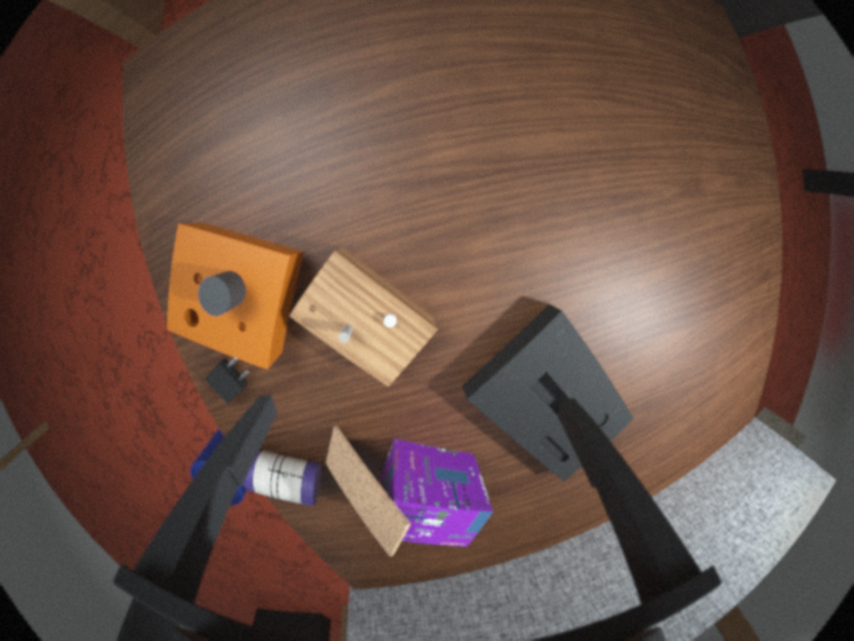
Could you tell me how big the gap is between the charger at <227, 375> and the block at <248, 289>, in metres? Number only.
0.02

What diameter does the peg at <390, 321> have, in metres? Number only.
0.01

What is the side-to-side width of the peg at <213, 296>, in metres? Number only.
0.03

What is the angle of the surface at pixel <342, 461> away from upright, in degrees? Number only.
35

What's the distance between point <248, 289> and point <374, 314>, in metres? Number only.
0.11

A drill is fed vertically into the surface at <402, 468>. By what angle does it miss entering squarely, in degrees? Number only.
90

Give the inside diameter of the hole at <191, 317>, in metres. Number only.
0.02

